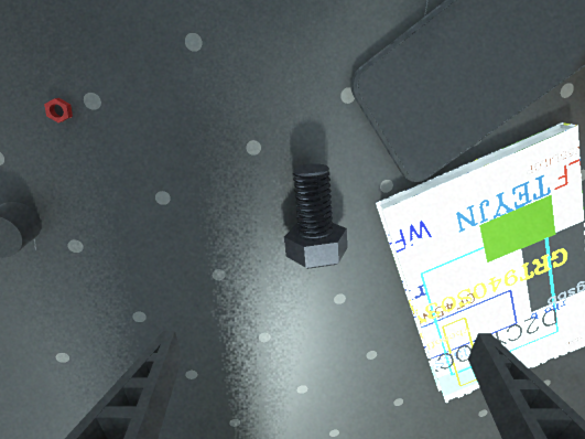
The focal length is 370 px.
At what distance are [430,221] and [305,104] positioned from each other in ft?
0.33

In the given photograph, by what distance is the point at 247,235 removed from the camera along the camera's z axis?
0.718 ft

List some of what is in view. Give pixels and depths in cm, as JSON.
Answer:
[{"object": "phone", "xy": [495, 53], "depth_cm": 18.9}, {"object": "nut", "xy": [52, 111], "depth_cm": 17.9}, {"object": "book", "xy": [496, 256], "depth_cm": 23.2}, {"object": "cap", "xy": [4, 229], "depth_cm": 18.0}, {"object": "bolt", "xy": [314, 221], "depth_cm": 19.4}]

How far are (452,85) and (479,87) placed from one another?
0.052ft

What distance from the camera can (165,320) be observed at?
0.767ft

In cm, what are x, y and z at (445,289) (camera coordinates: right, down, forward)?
(9.9, 4.6, 23.7)

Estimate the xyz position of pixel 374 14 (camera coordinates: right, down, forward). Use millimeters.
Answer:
(40, -101, 183)

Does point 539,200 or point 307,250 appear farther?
point 539,200

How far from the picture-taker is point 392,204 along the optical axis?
0.707ft

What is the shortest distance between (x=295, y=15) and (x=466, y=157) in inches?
4.91

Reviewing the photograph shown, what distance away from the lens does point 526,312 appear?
25.4 centimetres

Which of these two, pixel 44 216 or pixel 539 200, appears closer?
pixel 44 216

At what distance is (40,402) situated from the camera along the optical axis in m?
0.25

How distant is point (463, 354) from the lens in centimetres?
26.2

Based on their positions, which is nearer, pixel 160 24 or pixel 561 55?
pixel 160 24

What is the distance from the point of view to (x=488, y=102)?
198 mm

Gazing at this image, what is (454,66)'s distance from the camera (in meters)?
0.19

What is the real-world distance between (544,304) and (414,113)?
17.0 centimetres
